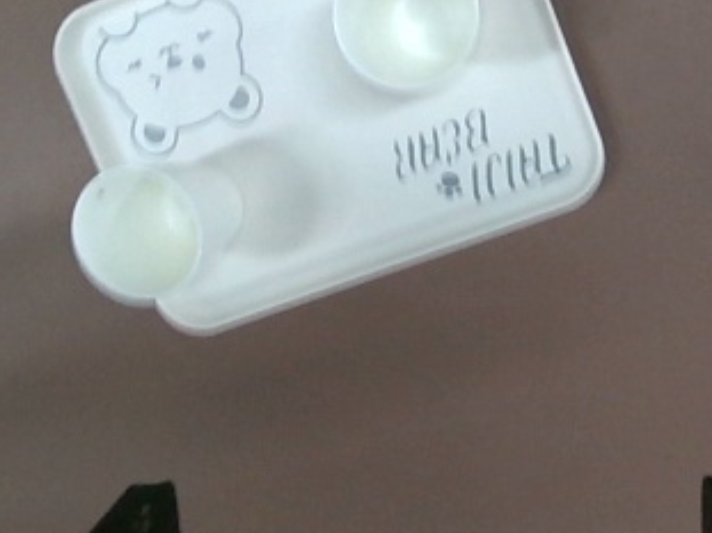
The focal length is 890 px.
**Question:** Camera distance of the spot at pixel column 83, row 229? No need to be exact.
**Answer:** The spot at pixel column 83, row 229 sits about 51 cm away.

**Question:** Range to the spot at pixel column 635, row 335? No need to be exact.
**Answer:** The camera is 53 cm from the spot at pixel column 635, row 335.

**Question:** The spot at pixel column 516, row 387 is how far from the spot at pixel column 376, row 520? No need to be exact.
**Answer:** It's about 14 cm.

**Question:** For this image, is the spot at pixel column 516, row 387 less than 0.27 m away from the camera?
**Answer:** no

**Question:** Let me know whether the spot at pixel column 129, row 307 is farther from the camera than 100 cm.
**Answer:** no

